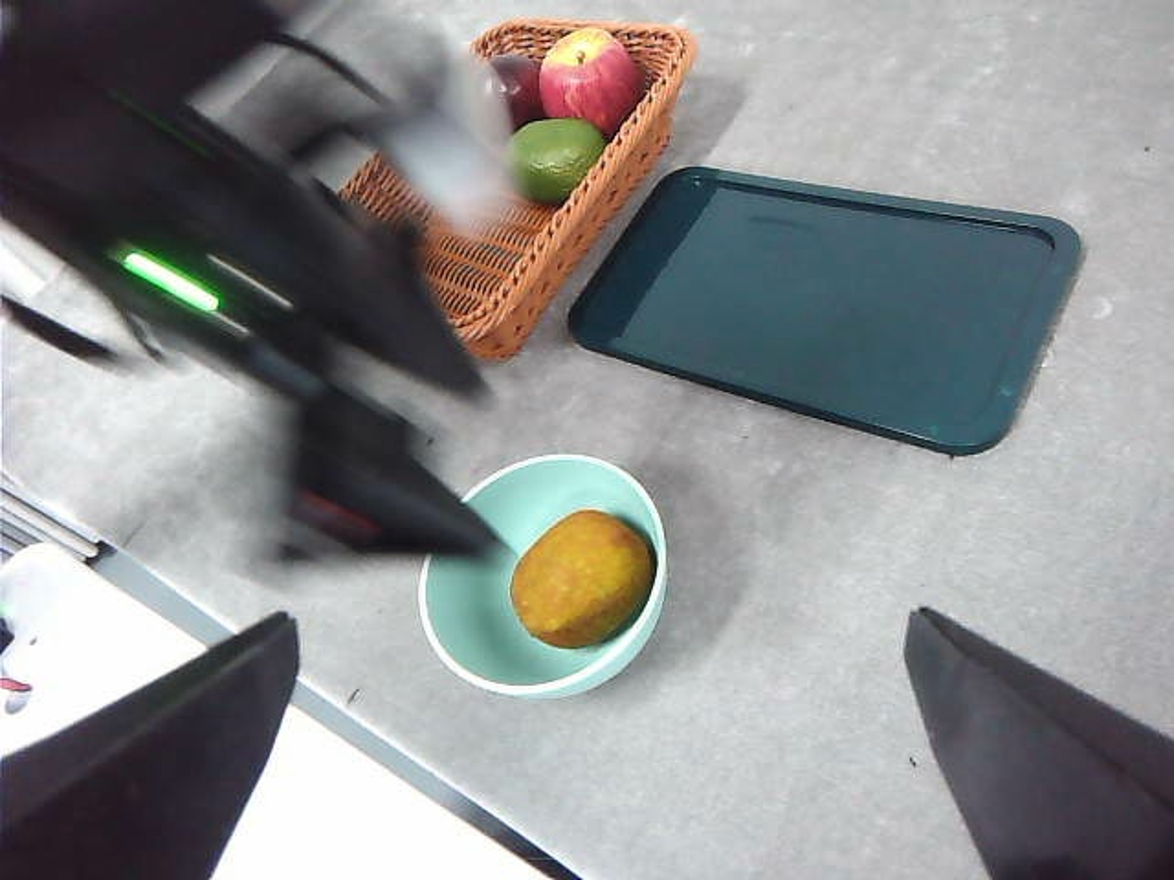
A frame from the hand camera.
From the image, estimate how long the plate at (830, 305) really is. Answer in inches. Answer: 10.6
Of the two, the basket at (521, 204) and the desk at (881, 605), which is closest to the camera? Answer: desk
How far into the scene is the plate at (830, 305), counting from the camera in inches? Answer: 19.0
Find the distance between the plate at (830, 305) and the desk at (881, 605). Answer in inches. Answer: 7.2
